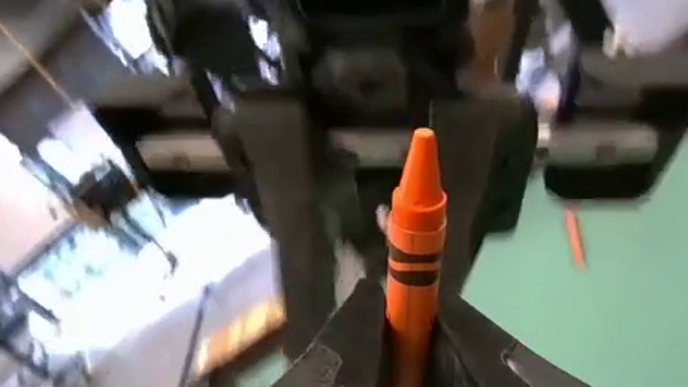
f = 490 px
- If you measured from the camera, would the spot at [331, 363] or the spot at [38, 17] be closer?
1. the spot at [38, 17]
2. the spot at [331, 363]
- 2
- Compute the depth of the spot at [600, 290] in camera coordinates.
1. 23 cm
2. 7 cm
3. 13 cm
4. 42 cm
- 4
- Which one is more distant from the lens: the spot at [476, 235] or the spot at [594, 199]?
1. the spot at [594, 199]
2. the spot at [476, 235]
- 1
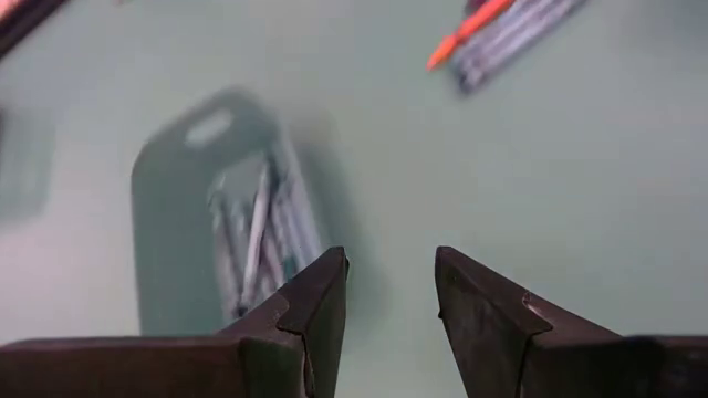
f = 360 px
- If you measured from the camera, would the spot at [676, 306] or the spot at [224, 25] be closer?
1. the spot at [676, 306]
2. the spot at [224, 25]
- 1
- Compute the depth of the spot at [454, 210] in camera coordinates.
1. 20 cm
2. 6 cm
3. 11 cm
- 1
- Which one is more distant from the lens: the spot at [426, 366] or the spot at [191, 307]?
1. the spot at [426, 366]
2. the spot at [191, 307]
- 2
